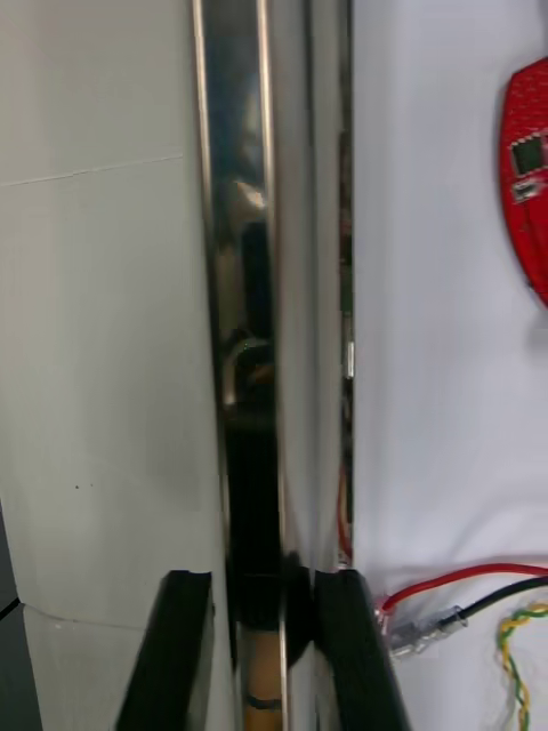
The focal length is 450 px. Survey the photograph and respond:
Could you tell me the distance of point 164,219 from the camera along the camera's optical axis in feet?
0.336

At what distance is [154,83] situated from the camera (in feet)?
0.314

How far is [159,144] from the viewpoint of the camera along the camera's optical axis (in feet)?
0.324

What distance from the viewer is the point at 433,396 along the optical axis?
101mm

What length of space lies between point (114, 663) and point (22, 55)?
16.7 centimetres

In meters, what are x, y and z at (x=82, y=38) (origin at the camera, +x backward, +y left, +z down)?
(-0.096, 0.039, -0.071)

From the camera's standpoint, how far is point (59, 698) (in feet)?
0.481

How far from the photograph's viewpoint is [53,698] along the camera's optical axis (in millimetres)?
147

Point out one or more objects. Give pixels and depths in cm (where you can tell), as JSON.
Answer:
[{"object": "yellow twisted strand", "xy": [506, 642]}, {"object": "black lead", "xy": [507, 591], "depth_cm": 11.0}, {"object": "red lead", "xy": [457, 577], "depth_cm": 11.1}]

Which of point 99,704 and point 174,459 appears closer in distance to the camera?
point 174,459

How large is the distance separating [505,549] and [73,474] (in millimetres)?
113

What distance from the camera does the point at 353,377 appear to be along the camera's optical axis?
0.341 ft

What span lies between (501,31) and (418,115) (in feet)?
0.063

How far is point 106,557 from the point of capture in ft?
0.422

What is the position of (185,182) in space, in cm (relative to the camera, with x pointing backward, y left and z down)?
(-10.0, 1.8, -4.1)

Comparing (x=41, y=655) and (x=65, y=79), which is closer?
(x=65, y=79)

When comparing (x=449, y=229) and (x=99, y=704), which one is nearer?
(x=449, y=229)

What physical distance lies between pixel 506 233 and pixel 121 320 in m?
0.088
